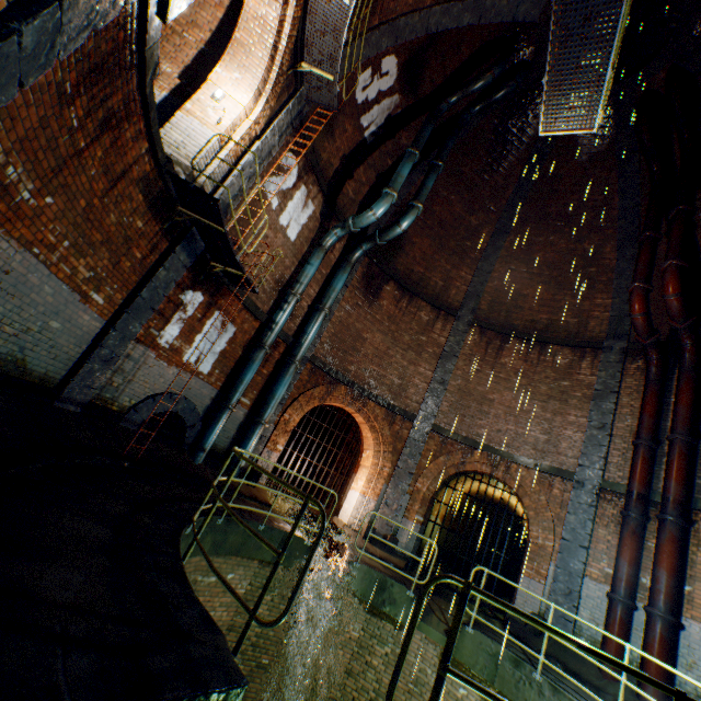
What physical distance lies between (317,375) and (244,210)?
593 centimetres

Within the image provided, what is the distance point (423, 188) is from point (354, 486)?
11.1 meters

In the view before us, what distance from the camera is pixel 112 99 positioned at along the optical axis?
4219 millimetres

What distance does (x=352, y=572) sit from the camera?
865 cm

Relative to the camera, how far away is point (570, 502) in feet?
35.2

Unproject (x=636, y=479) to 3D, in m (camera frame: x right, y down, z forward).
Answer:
(7.87, 3.53, 9.62)

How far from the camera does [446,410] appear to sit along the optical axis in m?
13.7

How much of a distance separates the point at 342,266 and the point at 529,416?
8.79m

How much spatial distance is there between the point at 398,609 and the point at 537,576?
15.6 ft

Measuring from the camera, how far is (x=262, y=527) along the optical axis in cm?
757

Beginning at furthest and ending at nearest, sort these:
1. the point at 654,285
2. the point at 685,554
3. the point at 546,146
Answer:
the point at 546,146
the point at 654,285
the point at 685,554

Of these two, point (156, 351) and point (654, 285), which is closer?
point (156, 351)

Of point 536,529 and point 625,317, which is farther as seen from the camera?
point 625,317

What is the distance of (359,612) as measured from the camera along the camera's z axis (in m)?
8.68

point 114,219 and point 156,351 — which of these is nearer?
point 114,219

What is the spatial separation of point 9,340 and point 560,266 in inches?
673

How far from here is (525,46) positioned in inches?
484

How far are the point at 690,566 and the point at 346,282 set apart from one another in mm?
12352

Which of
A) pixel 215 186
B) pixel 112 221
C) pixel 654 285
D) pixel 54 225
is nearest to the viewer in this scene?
pixel 54 225

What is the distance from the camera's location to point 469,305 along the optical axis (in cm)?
1520

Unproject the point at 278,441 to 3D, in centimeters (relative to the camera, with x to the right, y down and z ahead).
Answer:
(-238, 304, 1163)

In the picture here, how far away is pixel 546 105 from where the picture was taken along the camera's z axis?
23.8ft

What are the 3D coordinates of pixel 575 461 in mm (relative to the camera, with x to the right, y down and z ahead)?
(7310, 3610, 11383)
